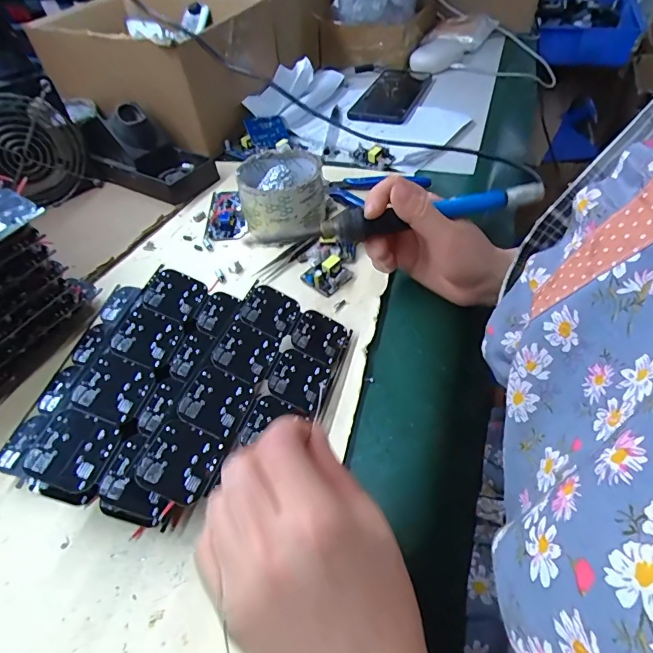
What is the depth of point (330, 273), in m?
0.36
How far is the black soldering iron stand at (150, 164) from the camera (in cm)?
49.0
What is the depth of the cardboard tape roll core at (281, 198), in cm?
41.6
